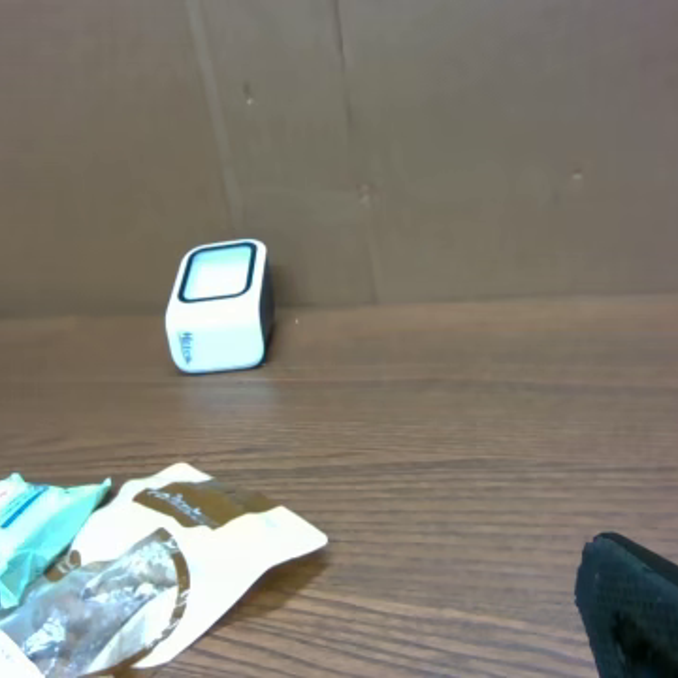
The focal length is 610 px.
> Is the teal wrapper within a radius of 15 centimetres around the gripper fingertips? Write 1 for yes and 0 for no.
0
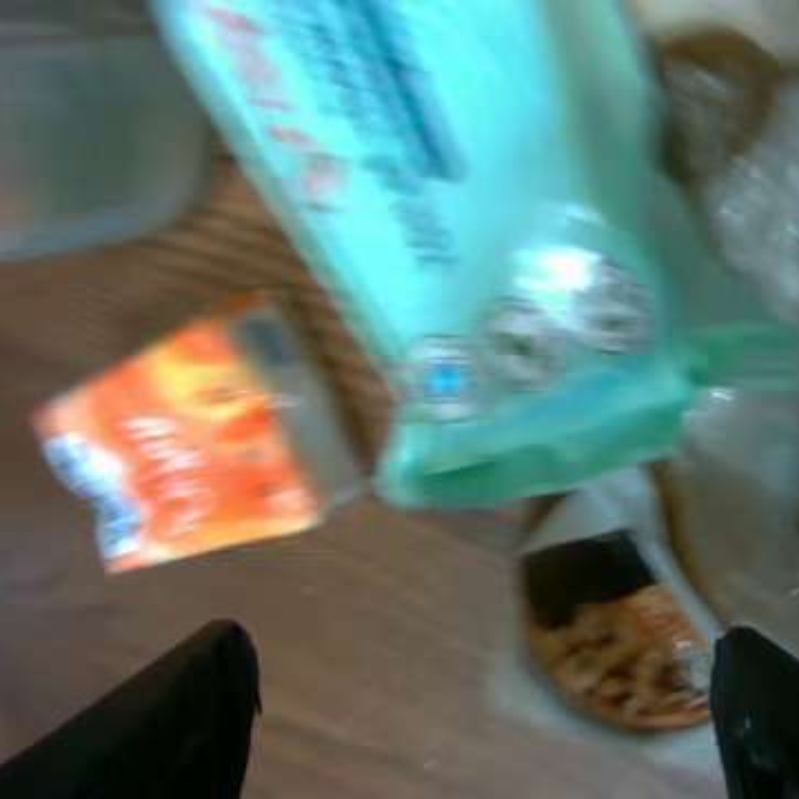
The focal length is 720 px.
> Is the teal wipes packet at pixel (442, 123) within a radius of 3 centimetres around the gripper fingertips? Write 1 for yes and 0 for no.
0
